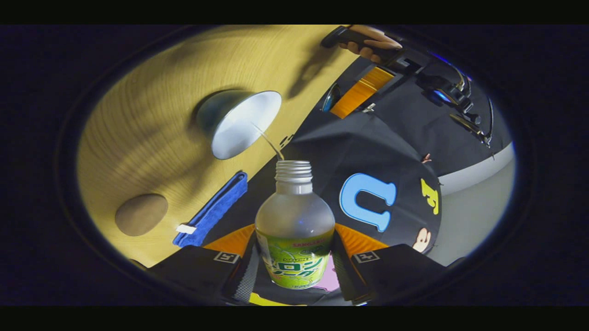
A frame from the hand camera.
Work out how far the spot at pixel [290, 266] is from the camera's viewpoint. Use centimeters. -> 8.9
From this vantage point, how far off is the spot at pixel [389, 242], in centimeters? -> 49.0
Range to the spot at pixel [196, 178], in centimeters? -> 21.2
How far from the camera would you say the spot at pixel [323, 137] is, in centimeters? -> 62.7
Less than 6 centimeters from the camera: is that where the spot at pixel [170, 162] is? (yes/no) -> no
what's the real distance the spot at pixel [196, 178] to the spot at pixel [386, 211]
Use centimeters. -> 70.1
